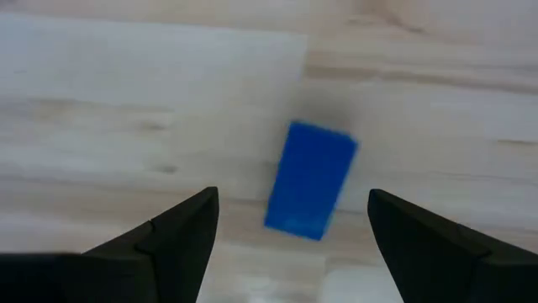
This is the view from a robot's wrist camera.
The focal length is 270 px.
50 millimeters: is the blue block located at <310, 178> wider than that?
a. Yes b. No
b.
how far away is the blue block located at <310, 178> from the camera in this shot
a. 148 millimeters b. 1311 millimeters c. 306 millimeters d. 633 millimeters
a.
